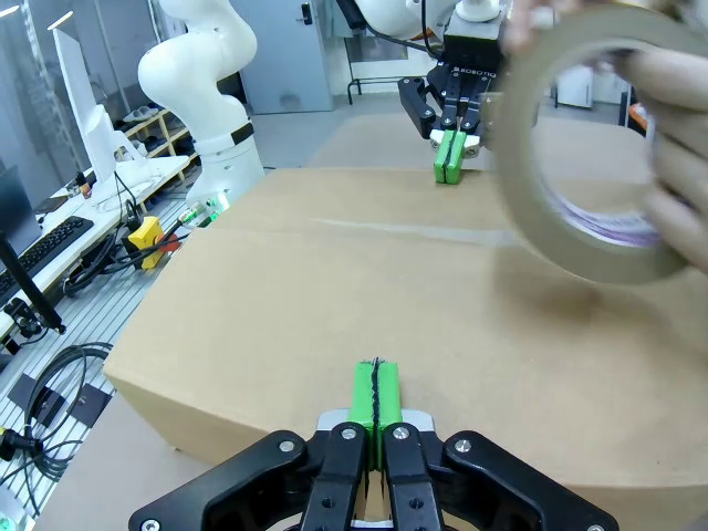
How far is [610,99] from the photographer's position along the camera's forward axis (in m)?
2.997

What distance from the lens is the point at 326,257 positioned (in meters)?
0.236

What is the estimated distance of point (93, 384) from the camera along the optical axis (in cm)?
50.8

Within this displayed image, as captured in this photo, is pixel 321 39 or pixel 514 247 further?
pixel 321 39

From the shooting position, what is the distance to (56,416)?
46.9 centimetres

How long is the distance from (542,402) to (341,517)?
10.7 cm

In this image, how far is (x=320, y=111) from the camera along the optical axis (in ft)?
11.645

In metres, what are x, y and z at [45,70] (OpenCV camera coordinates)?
(-2.370, -1.571, 2.095)

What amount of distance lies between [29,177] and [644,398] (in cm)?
344.1

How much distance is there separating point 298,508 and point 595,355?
0.452 feet

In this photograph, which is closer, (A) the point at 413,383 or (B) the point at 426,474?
(B) the point at 426,474

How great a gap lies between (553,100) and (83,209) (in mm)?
3594

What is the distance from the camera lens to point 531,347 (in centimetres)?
16.4

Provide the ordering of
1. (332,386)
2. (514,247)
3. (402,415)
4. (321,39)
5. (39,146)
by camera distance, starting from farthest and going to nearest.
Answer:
(321,39)
(39,146)
(514,247)
(332,386)
(402,415)

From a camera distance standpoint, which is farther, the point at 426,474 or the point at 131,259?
the point at 131,259

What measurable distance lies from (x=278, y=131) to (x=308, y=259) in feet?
10.969

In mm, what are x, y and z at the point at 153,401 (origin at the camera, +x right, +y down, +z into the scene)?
(-109, 68, 190)

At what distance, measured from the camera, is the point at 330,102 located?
3.485 meters

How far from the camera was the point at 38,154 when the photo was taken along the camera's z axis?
226.5 cm

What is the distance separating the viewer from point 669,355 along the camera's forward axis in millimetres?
141

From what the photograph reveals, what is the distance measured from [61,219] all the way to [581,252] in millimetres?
1195

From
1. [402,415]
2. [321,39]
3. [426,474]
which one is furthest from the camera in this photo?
[321,39]

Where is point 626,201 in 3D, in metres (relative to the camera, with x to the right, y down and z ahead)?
(0.197, -0.053, 0.240)
